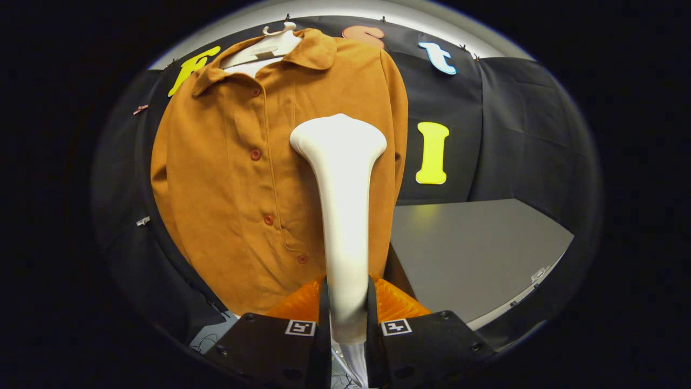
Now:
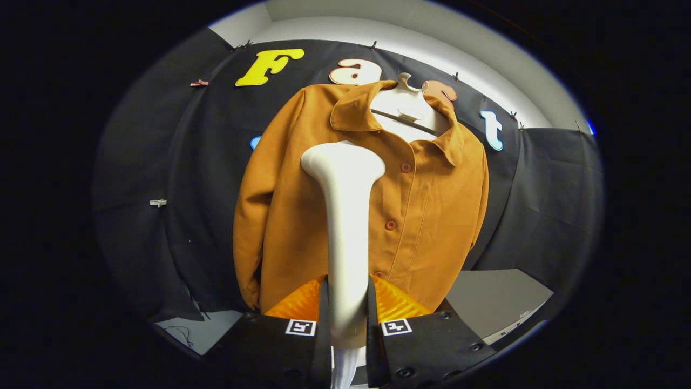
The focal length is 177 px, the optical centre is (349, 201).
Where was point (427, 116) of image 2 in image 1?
[289, 45]
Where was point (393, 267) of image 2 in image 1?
[281, 204]
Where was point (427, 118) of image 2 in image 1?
[289, 46]
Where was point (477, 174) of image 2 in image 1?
[369, 70]
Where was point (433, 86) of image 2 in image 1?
[354, 30]
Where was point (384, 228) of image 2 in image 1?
[251, 160]
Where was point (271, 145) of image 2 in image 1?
[166, 131]
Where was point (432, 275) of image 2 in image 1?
hidden
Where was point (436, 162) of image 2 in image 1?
[292, 74]
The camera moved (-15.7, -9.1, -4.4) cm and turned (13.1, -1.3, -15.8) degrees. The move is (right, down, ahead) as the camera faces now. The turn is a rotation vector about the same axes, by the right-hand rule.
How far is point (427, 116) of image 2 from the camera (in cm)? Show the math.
Same point in image 1: (289, 45)
Lens distortion: too large to triangulate
Depth ~ 26.4 cm
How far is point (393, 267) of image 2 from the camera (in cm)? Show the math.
Same point in image 1: (281, 204)
Lens distortion: too large to triangulate
Depth ~ 25.8 cm
